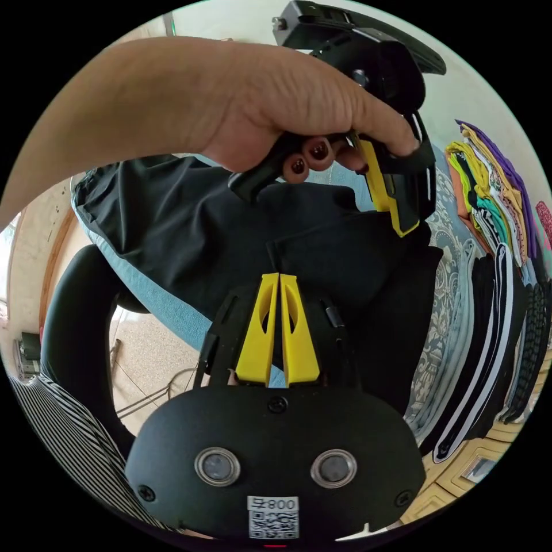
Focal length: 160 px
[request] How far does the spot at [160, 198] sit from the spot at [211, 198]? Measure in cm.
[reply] roughly 16.9 centimetres
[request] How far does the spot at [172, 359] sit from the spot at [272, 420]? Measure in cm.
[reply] roughly 110.4 centimetres
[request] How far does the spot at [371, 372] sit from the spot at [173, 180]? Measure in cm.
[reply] roughly 60.7 centimetres
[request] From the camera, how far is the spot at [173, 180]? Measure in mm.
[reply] It's 324 millimetres away.
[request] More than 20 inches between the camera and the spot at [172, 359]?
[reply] Yes
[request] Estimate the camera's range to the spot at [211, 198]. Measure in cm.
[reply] Close to 28.5 centimetres.
